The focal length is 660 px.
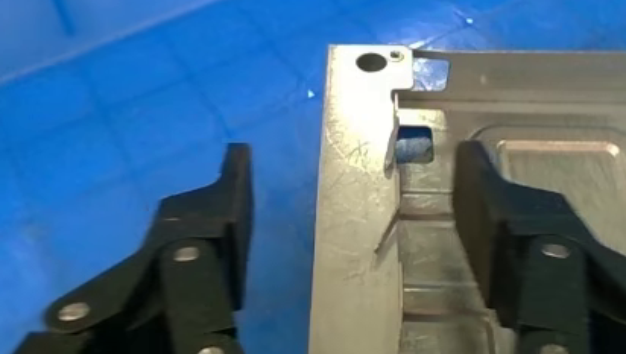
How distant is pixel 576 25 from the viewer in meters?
0.315

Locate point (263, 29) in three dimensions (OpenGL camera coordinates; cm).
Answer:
(-2.5, 7.5, -33.3)

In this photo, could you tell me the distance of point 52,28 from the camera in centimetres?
31.5

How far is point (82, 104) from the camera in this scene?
308 millimetres

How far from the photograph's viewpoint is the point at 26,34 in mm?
311

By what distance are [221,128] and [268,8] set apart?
0.290ft

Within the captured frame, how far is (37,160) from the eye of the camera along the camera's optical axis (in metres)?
0.287

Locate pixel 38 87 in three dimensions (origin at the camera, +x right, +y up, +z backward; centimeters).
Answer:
(-13.3, 4.4, -31.8)

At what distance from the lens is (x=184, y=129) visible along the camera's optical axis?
0.956 ft

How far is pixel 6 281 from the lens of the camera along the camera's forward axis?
24.7 cm

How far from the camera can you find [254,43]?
327 millimetres

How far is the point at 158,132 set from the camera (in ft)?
0.955

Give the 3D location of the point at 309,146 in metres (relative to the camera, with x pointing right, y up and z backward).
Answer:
(-0.002, 0.013, -0.279)
